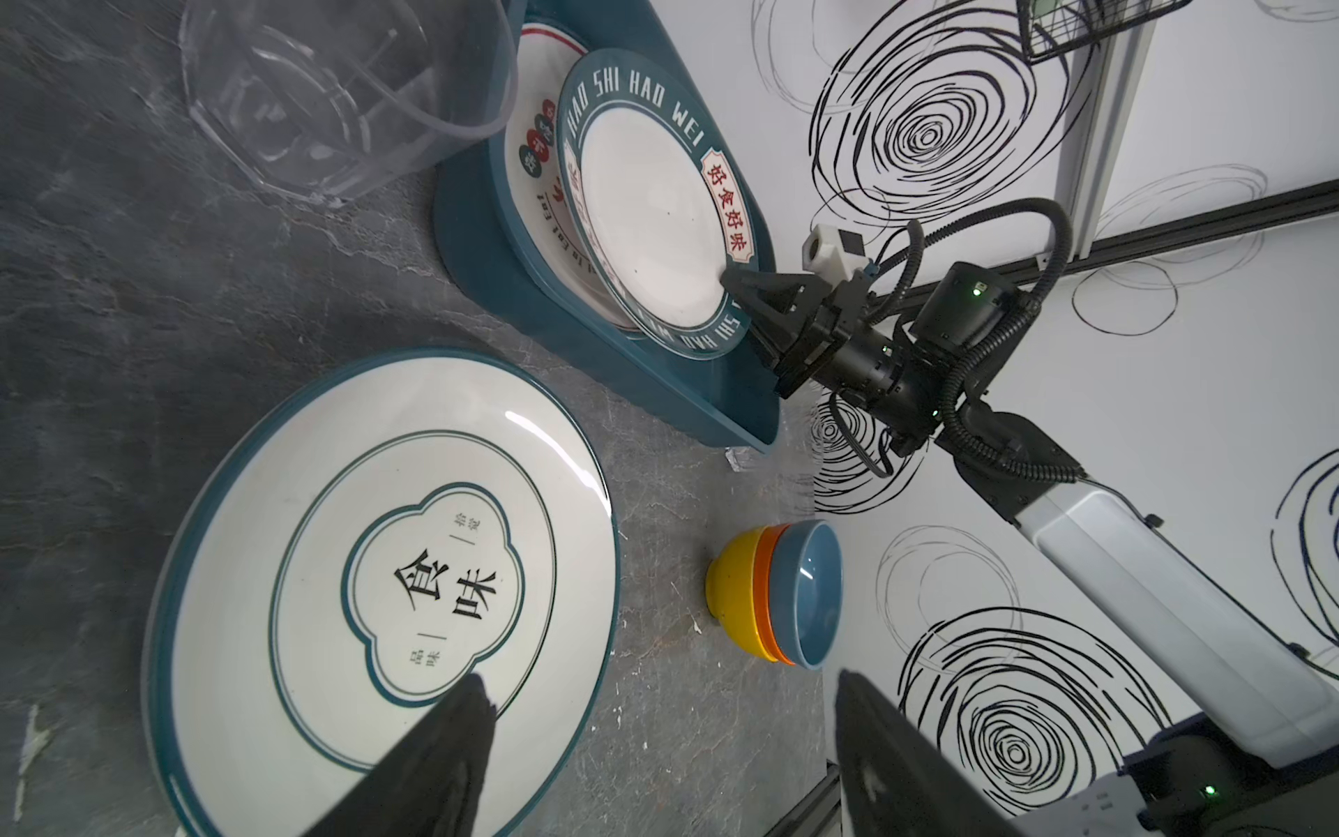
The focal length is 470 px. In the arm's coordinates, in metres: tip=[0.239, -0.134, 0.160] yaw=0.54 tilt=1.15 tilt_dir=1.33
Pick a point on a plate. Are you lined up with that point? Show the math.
Plate: pixel (392, 553)
Where the gripper would land if lowered straight down: (320, 633)
Gap right in the image ≈ 0.023 m
Gap up in the image ≈ 0.026 m
Image right, in the arm's axes = (cos(yaw), sin(yaw)) = (cos(0.54), sin(0.54)) = (0.858, 0.514)
Image up, in the arm's axes = (-sin(yaw), cos(yaw)) = (-0.514, 0.858)
Move = gap right × image right + gap up × image up = 0.023 × (0.858, 0.514) + 0.026 × (-0.514, 0.858) = (0.006, 0.034) m
Target = tip + move = (0.239, -0.134) + (0.006, 0.034) = (0.245, -0.100) m
Length of the move = √(0.006² + 0.034²) = 0.035 m
Lined up (within 0.02 m)? 0.035 ≥ 0.02, so no
